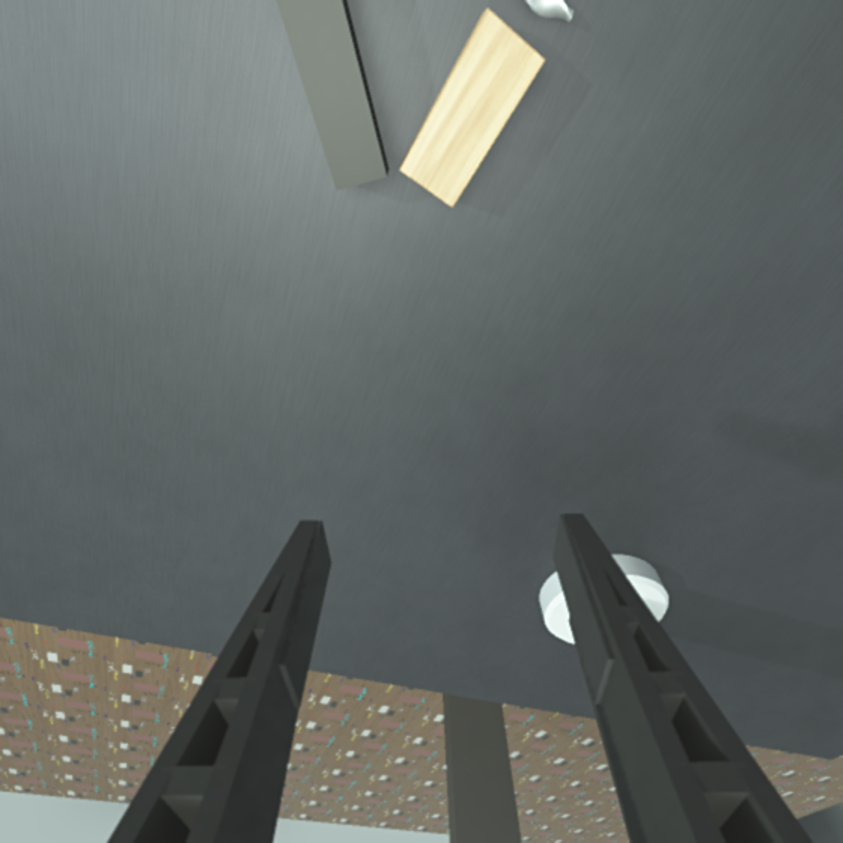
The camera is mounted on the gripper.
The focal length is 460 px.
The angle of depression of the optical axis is 54 deg.
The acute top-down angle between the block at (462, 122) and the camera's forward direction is 34 deg.
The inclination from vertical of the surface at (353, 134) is 90 deg.
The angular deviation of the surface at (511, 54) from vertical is 90 deg.
